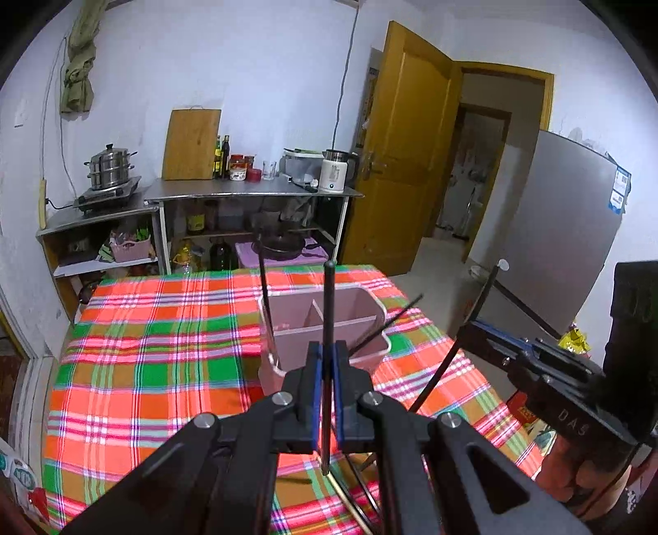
Q: How much distance separates the camera from the point at (414, 434) (centimetres)? Return JSON.
A: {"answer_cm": 6.1}
Q: Camera-wise, the point at (118, 231) or the point at (287, 102), which is closer? Return JSON.
A: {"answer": "point at (118, 231)"}
Q: Tell me the distance between the point at (414, 434) and the point at (395, 194). [centimetres] Return JSON.
A: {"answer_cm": 178.6}
